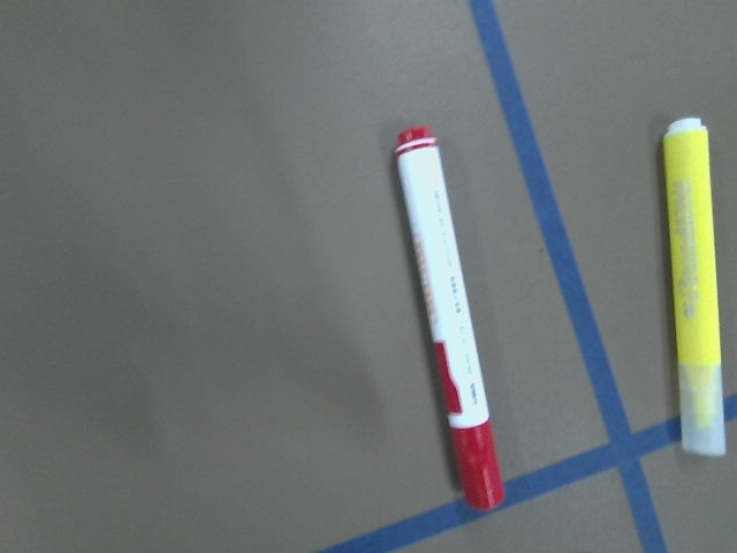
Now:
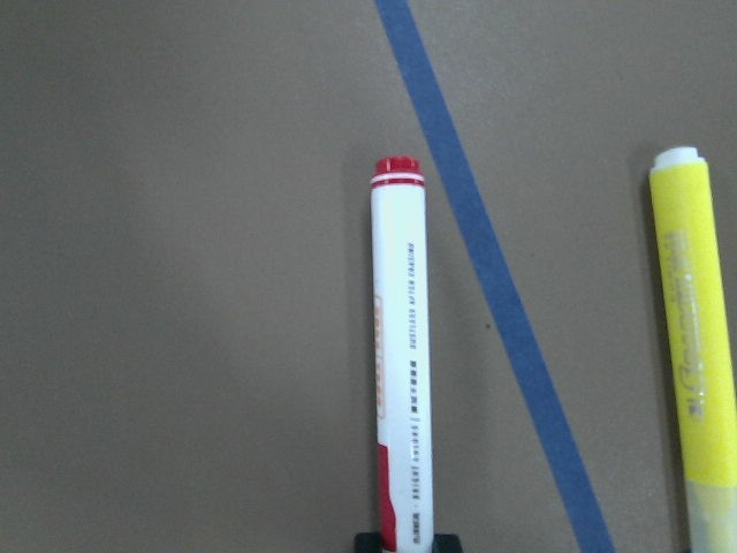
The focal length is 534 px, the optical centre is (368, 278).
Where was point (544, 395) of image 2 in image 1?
[580, 302]
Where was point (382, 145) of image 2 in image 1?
[465, 107]
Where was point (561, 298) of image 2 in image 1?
[595, 230]
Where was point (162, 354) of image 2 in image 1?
[296, 265]
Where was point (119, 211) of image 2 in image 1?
[260, 151]
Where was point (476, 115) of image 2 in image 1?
[537, 86]
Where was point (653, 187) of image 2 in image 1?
[666, 147]
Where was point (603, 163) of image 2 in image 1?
[630, 128]
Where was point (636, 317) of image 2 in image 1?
[648, 245]
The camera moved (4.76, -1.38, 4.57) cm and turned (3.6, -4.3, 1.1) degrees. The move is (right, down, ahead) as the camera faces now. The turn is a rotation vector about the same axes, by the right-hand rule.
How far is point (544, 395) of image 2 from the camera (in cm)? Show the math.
In image 1: (580, 302)
Lens distortion: small
Without the rotation = (580, 302) rotated by (-3.6, 4.3, -1.1) degrees = (630, 333)
Shift in x = 630 - 544 = 86 px
Pixels from centre = 630 - 368 = 262 px
Depth = (focal length × move right - pixels from centre × move ahead) / shift = (534 × 4.76 - 262 × 4.57) / 86 = (2541.84 - 1197.34) / 86 = 1344.5 / 86 = 15.6 cm
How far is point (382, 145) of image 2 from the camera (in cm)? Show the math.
In image 1: (465, 107)
Lens distortion: small
Without the rotation = (465, 107) rotated by (-3.6, 4.3, -1.1) degrees = (502, 139)
Shift in x = 502 - 382 = 120 px
Pixels from centre = 502 - 368 = 134 px
Depth = (focal length × move right - pixels from centre × move ahead) / shift = (534 × 4.76 - 134 × 4.57) / 120 = (2541.84 - 612.38) / 120 = 1929.46 / 120 = 16.1 cm
